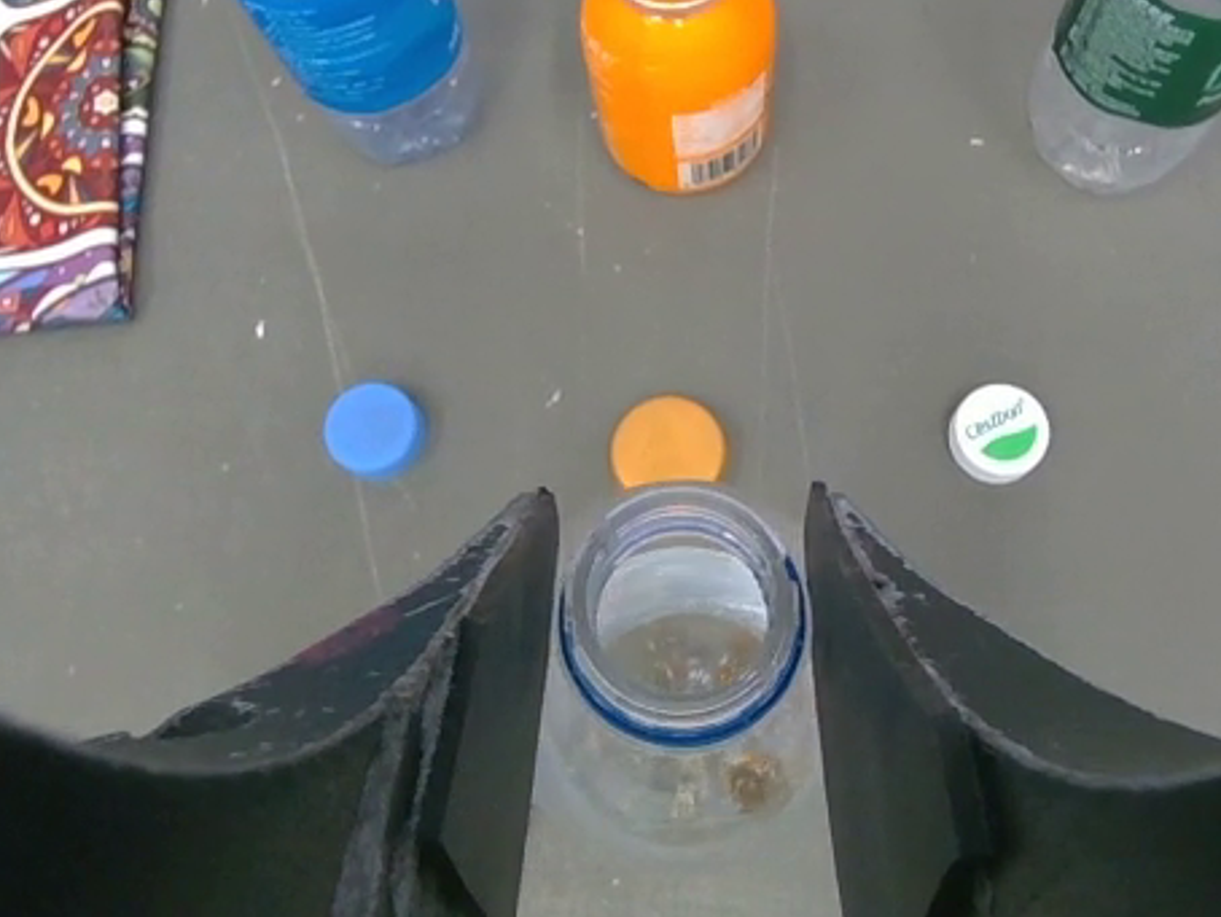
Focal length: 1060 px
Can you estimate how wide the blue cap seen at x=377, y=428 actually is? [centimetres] ~3.6 centimeters.
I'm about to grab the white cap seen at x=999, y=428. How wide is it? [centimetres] ~3.3 centimeters.
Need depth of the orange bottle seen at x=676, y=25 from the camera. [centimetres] ~31.7 centimeters.
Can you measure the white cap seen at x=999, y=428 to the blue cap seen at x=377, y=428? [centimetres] ~21.2 centimeters.
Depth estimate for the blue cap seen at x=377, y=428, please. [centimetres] ~36.2 centimeters.
